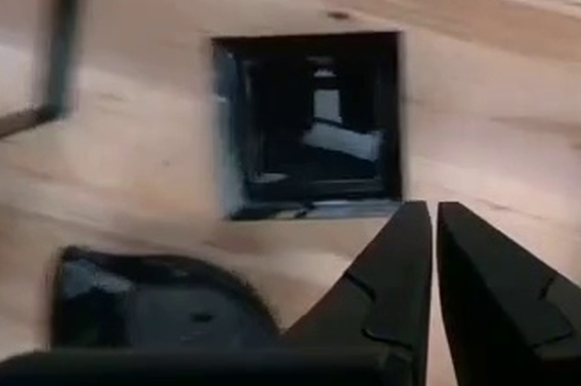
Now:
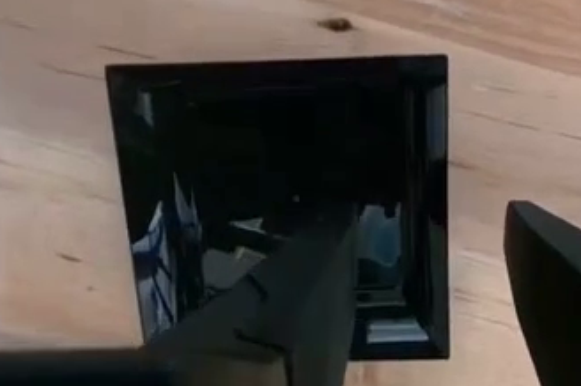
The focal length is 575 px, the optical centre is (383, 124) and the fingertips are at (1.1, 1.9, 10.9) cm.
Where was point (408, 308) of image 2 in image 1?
[386, 192]
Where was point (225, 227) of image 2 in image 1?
[269, 138]
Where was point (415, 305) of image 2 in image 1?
[390, 190]
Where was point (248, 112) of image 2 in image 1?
[287, 66]
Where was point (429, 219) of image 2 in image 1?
[396, 132]
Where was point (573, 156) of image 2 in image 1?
[482, 95]
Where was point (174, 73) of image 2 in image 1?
[245, 44]
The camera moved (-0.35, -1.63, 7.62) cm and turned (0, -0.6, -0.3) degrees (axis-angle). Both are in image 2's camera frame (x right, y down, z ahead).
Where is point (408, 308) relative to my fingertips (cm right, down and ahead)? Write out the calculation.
In image 1: (386, 192)
Lens distortion: small
Without the rotation = (386, 192) rotated by (0, 0.6, 0.3) degrees = (392, 192)
Disparity in y = 192 − 308 = -116 px
Pixels from centre = 192 − 124 = 68 px
Depth = (focal length × move down − pixels from centre × move ahead) / disparity = (575 × (-1.63) − 68 × 7.62) / (-116) = (-937.25 − 518.16) / (-116) = -1455.41 / (-116) = 12.5 cm
Right of the camera = (x − centre x) × depth / focal length = (408 − 383) × 12.5 / 575 = 0.5 cm
Down from the camera = (y − centre y) × depth / focal length = (308 − 124) × 12.5 / 575 = 4.0 cm
From the fingertips = (right, down, depth) − fingertips = (0.5, 4.0, 12.5) − (1.1, 1.9, 10.9) = (-0.6, 2.1, 1.6) cm
Between the fingers? no
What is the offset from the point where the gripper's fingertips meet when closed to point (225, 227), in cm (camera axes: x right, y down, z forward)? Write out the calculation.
In image 1: (269, 138)
Lens distortion: small
Without the rotation = (269, 138) rotated by (0, 0.6, 0.3) degrees = (275, 137)
Disparity in y = 137 − 227 = -90 px
Pixels from centre = 137 − 124 = 13 px
Depth = (focal length × move down − pixels from centre × move ahead) / disparity = (575 × (-1.63) − 13 × 7.62) / (-90) = (-937.25 − 99.06) / (-90) = -1036.31 / (-90) = 11.5 cm
Right of the camera = (x − centre x) × depth / focal length = (225 − 383) × 11.5 / 575 = -3.2 cm
Down from the camera = (y − centre y) × depth / focal length = (227 − 124) × 11.5 / 575 = 2.1 cm
From the fingertips = (right, down, depth) − fingertips = (-3.2, 2.1, 11.5) − (1.1, 1.9, 10.9) = (-4.3, 0.2, 0.6) cm
Between the fingers? maybe
